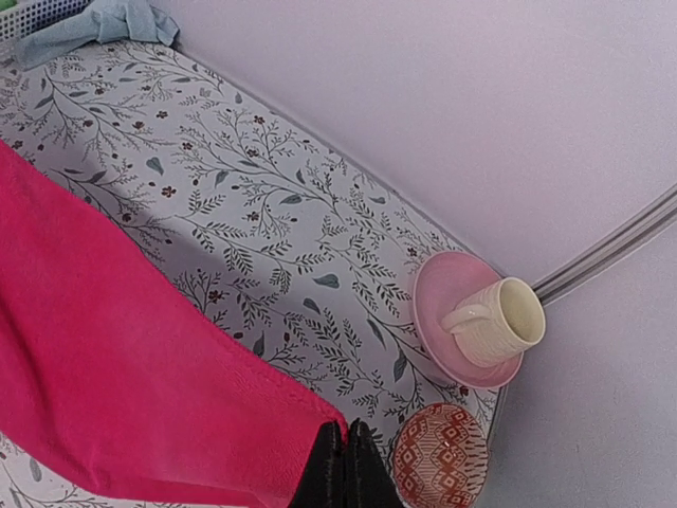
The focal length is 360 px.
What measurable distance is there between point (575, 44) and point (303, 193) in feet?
1.292

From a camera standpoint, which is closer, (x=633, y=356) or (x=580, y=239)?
(x=633, y=356)

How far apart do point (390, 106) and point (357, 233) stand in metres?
0.187

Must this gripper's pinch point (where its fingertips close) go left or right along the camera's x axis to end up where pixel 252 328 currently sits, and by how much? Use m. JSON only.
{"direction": "left", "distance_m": 0.090}

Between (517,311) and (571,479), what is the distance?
0.222 meters

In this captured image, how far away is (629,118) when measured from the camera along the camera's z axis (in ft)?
1.059

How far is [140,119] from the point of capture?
0.422 meters

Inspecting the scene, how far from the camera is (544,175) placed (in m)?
0.435

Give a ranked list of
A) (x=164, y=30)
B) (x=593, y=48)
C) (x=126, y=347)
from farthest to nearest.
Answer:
(x=164, y=30) → (x=593, y=48) → (x=126, y=347)

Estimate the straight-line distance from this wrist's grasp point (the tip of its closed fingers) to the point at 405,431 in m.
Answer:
0.245

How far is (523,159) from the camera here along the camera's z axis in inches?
17.18

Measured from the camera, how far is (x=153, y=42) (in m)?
0.515

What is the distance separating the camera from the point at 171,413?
237 millimetres

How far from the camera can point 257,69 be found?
1.720ft

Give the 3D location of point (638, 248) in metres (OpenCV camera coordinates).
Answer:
(0.429, -0.005, 0.397)

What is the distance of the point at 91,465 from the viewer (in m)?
0.195

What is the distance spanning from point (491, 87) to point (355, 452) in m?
0.448

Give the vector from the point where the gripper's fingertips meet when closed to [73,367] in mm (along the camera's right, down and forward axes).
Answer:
(-217, 42, 133)

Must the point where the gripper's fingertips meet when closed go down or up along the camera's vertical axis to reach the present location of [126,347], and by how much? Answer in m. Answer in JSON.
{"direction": "down", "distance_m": 0.026}

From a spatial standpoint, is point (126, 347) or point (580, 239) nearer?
point (126, 347)

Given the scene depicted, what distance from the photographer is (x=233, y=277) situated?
0.370m

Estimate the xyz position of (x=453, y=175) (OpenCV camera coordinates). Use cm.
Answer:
(16.6, -11.2, 50.5)

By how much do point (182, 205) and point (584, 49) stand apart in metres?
0.503

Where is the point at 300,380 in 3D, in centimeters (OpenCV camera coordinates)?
(-3.9, 12.8, 34.3)

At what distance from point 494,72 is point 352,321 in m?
0.347

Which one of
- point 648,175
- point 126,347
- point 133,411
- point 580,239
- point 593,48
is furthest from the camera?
point 580,239
